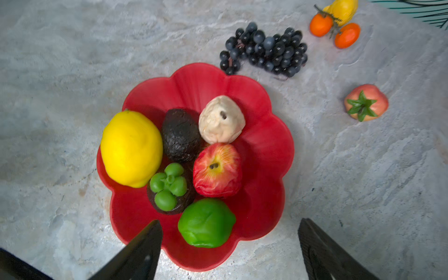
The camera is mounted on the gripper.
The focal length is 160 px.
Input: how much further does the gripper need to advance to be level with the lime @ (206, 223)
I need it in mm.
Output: Roughly 52 millimeters.
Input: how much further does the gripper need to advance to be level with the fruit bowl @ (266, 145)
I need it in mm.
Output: Roughly 152 millimeters.
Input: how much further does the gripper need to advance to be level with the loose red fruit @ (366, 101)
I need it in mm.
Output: Roughly 191 millimeters.
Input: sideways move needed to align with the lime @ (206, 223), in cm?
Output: Approximately 2.5 centimeters to the left.
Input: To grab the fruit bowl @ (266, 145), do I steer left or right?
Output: From what I can see, right.
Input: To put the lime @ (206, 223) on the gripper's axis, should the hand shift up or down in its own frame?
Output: In the tool frame, pointing straight at the lime @ (206, 223) requires the gripper to move down.
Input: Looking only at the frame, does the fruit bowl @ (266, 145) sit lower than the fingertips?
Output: No.
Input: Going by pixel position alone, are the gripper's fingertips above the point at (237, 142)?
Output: No.
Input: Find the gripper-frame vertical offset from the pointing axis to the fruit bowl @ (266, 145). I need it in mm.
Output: The TCP, moving up or down in the tool frame to center on the fruit bowl @ (266, 145), needs to go 30 millimeters down.
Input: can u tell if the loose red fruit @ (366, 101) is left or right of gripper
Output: Right, as far as I can tell.
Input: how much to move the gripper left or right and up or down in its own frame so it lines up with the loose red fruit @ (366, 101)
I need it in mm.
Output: You'd move 221 millimeters to the right and 24 millimeters up.
